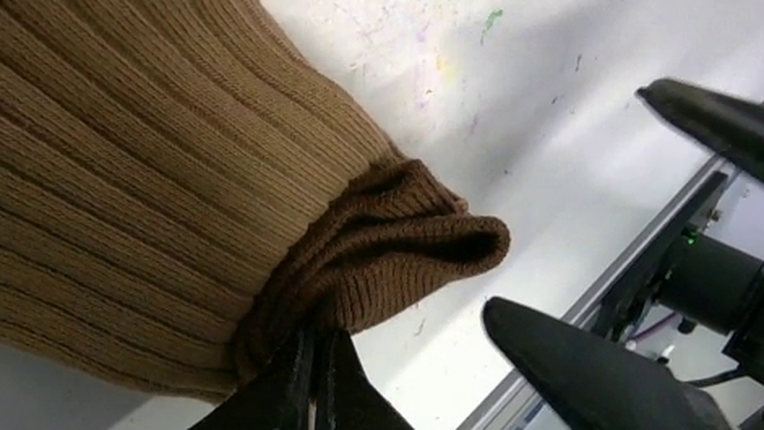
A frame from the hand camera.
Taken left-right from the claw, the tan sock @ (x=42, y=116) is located 3.6 cm to the left.
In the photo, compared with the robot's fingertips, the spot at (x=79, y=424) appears lower.
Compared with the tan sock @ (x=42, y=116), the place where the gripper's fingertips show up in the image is lower.
